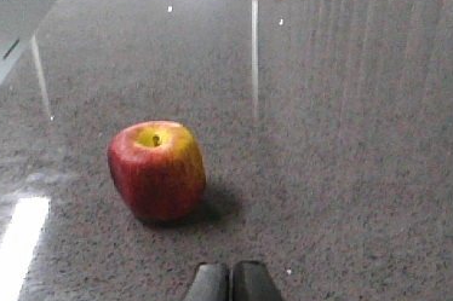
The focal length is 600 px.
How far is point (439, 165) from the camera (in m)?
0.514
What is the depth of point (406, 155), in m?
0.527
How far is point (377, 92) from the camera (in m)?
0.637
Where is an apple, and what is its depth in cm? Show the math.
Position in the image: (155, 160)
Opposite edges: (145, 122), (170, 220)
Size in the image = √((170 − 145)² + (220 − 122)²) = 101 px
Physical size ≈ 7.6 cm
Depth = focal length × physical size ÷ size in the image = 600 × 7.6 ÷ 101 = 45.1 cm
